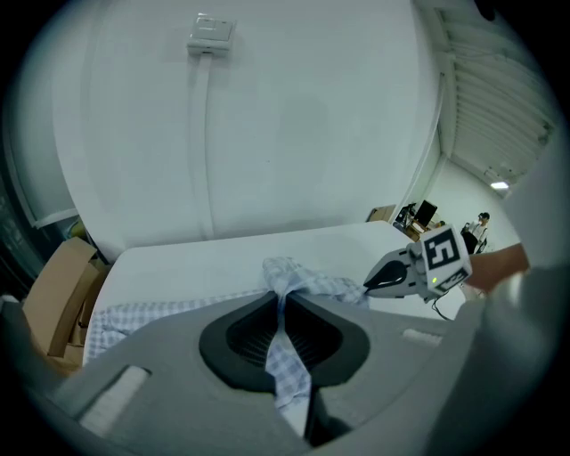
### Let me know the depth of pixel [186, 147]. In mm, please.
236mm

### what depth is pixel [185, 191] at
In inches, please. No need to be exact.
11in

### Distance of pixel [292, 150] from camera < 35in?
Yes

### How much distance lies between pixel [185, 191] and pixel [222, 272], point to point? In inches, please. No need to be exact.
9in

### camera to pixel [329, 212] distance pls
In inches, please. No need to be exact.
25in

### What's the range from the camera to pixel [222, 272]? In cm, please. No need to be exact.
28cm

